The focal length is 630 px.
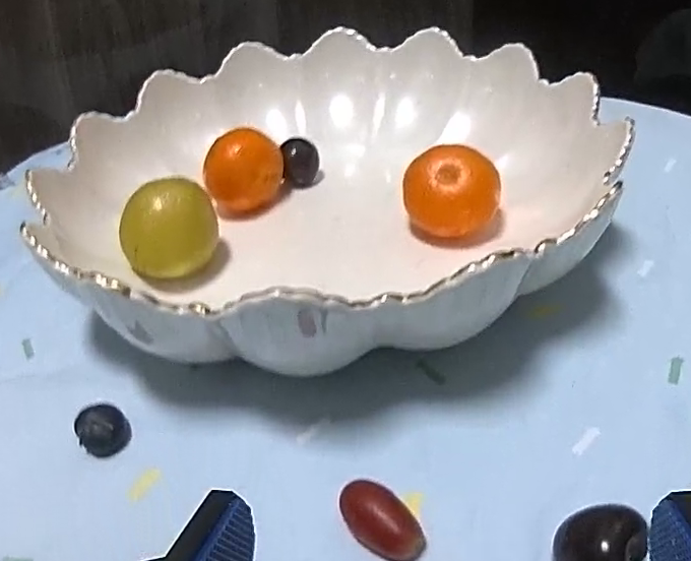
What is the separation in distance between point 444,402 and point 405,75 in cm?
23.5

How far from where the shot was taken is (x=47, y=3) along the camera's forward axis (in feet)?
1.59

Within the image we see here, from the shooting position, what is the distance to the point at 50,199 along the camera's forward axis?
0.27 m

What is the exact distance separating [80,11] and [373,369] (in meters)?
0.47

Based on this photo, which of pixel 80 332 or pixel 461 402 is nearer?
pixel 461 402

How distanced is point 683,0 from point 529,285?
37.3 cm

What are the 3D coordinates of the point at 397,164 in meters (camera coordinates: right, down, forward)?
(0.030, -0.069, 0.364)

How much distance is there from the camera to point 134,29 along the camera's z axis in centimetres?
54.3

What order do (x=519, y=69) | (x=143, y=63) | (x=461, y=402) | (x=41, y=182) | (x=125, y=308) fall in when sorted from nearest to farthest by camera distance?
(x=125, y=308)
(x=461, y=402)
(x=41, y=182)
(x=519, y=69)
(x=143, y=63)

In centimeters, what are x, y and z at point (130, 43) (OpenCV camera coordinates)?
(-21.2, -22.6, 54.8)

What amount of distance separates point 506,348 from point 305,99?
8.90 inches

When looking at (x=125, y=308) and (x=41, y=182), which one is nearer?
(x=125, y=308)

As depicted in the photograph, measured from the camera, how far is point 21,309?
30.2cm

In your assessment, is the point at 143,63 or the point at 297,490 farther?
the point at 143,63

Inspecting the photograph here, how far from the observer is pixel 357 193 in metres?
0.34

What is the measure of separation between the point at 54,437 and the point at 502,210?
23.7 centimetres

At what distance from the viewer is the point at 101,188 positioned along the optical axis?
31.8cm

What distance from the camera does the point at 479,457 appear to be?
0.20 meters

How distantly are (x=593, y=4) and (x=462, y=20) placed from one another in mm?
203

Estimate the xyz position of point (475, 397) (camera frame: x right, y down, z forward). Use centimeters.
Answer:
(4.8, 4.3, 22.5)

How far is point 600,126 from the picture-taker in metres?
0.27

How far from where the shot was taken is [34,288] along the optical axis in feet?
1.04

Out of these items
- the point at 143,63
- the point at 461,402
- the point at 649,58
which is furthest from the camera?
the point at 143,63
